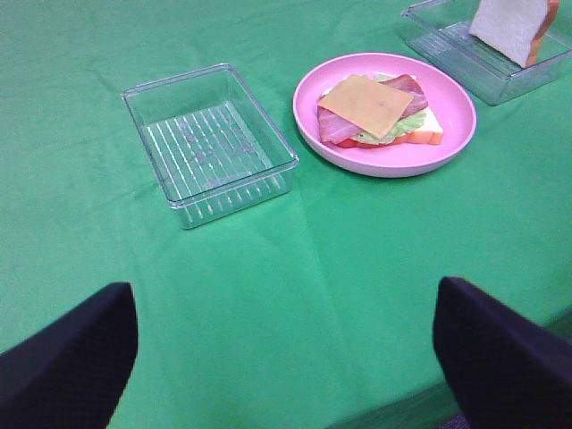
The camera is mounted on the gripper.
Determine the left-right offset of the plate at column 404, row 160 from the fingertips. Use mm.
It's 141 millimeters to the right.
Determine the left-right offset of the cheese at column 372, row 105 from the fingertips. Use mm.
It's 109 millimeters to the right.
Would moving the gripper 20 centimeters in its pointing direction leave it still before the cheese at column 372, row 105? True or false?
True.
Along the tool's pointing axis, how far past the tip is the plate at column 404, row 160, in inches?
Around 14.8 inches forward.
